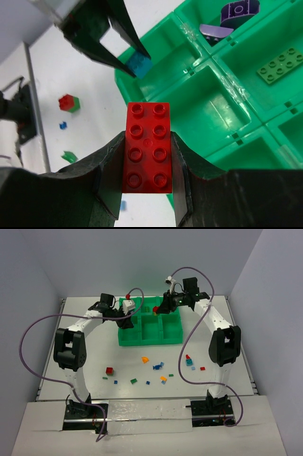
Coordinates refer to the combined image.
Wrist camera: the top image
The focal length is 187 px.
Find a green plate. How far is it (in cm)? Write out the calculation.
Position in the image: (279, 66)
Endpoints: (275, 57), (287, 73)
Span in the image = sqrt((287 - 275)**2 + (73 - 57)**2) = 20 px
True span ~ 3.1 cm
Distance = focal length * true span / span in the image = 187 * 3.1 / 20 = 29.0 cm
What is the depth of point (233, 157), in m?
0.276
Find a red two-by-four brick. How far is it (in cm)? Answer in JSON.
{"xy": [147, 151], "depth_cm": 12.5}
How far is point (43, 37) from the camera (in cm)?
65.3
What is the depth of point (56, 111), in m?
0.532
